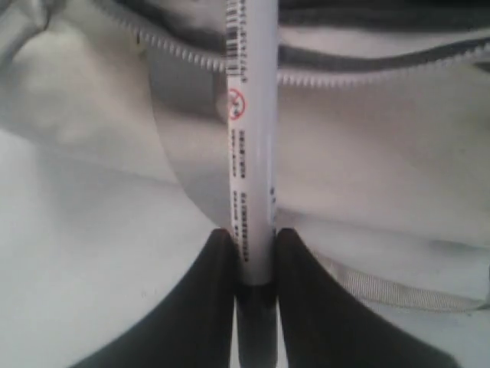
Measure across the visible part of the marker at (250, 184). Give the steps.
Physical span ≈ 1.3 cm
Edge pixels: (230, 184), (274, 184)
Span in pixels = 274 - 230 = 44 px
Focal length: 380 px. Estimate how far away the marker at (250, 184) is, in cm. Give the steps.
Depth = focal length × physical span / span in pixels = 380 × 1.3 / 44 = 11.2 cm
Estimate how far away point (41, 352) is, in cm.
24.0
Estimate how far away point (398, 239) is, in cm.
23.8
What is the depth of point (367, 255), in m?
0.24
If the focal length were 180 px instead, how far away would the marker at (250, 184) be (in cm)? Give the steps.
Depth = focal length × physical span / span in pixels = 180 × 1.3 / 44 = 5.3 cm
